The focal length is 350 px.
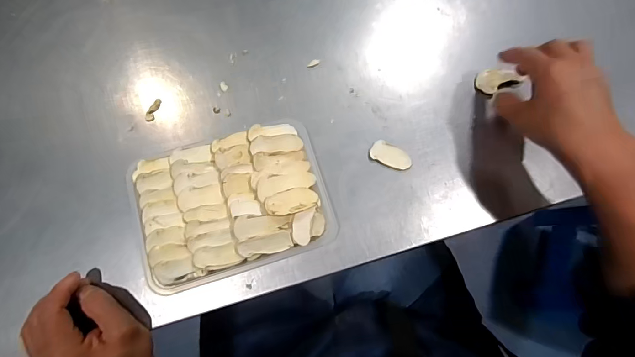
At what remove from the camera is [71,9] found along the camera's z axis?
1.351 feet

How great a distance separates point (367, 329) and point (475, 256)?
0.866m

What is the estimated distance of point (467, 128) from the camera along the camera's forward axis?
39.3cm

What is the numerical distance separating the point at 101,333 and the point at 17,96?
27.9 centimetres

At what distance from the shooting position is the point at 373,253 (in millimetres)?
357

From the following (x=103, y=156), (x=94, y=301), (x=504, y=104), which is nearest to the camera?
(x=94, y=301)

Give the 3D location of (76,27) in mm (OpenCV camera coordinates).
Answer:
(-285, -180, 411)

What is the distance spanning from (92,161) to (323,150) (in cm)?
26.3

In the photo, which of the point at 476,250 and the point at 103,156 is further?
the point at 476,250

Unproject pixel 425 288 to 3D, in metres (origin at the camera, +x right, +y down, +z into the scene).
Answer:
(0.138, 0.140, 0.454)

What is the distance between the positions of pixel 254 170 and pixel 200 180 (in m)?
0.054

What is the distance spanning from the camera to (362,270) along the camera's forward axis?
47.9cm

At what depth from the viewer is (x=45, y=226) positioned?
0.359 m

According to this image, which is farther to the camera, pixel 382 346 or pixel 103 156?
pixel 103 156

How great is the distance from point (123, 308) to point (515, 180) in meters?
0.408

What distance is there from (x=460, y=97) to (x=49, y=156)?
460 mm

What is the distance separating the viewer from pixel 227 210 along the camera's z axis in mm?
336

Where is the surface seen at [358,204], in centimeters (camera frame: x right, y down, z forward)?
(4.3, 2.7, 36.8)

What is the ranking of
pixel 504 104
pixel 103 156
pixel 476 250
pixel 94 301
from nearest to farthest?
pixel 94 301, pixel 504 104, pixel 103 156, pixel 476 250

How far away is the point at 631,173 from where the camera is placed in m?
0.276

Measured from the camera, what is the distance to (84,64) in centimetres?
40.6

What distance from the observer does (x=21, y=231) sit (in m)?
0.347
